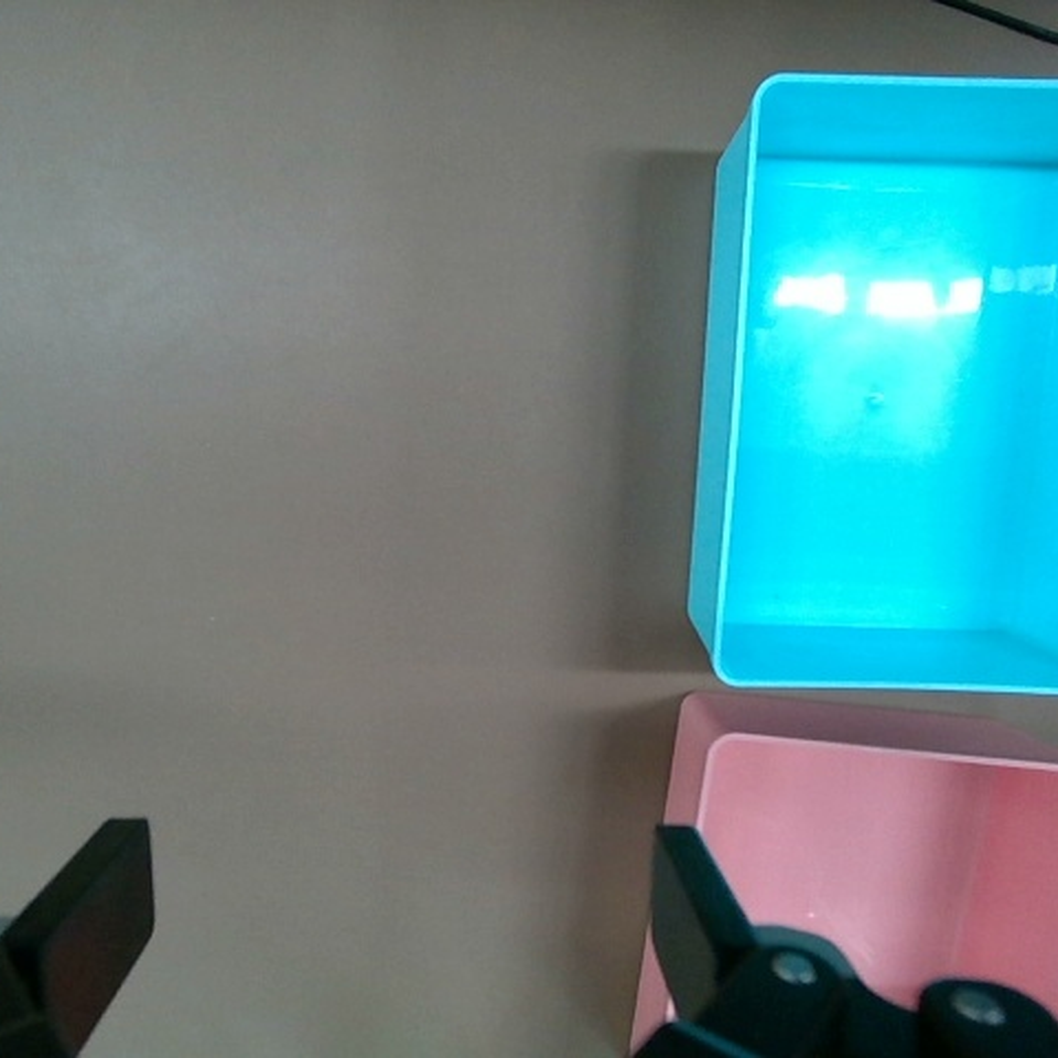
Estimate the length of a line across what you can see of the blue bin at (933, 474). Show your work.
Physical size: about 31.4 cm
Opposite edges: (924, 685), (938, 79)
Size in pixels = sqrt((938 - 924)^2 + (685 - 79)^2) = 606 px
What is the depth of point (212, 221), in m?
0.531
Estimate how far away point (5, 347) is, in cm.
54.4
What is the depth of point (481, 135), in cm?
52.2
